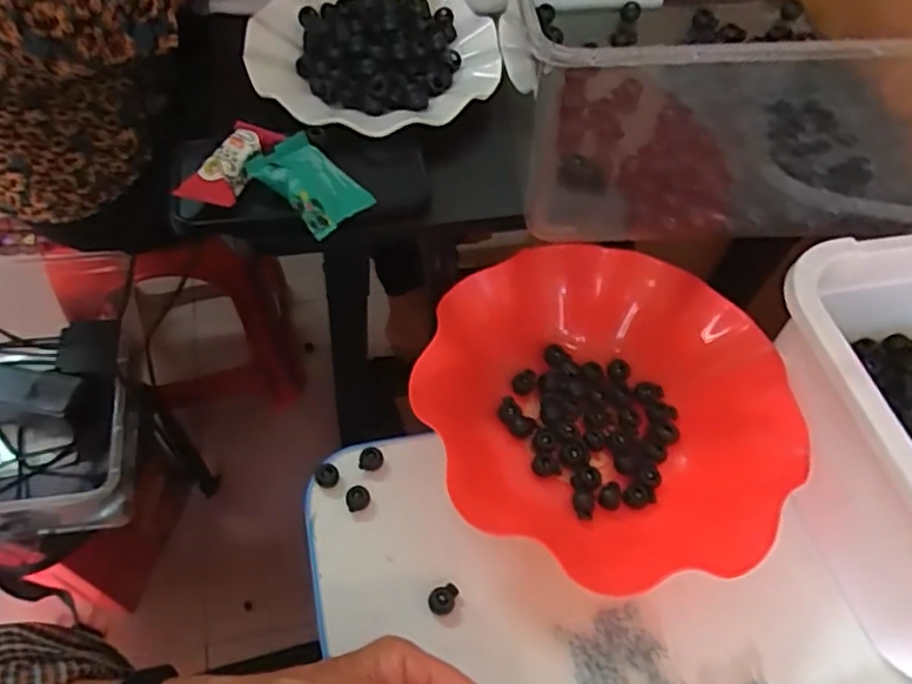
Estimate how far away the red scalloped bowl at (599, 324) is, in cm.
43.7
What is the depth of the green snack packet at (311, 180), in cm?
42.1
